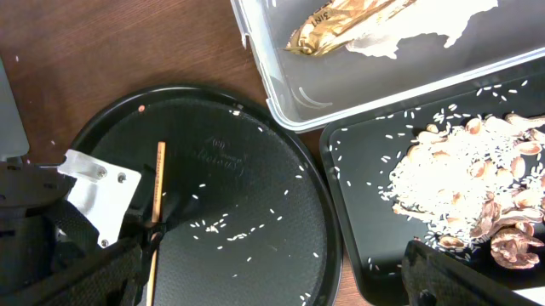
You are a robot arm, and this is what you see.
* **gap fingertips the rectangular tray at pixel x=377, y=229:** 23.0 centimetres
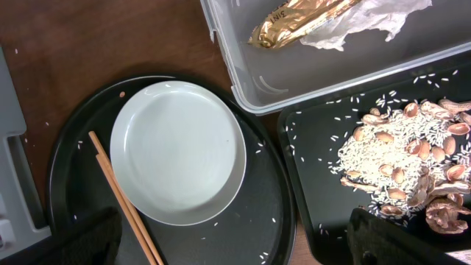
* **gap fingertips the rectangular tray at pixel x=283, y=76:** 22.8 centimetres
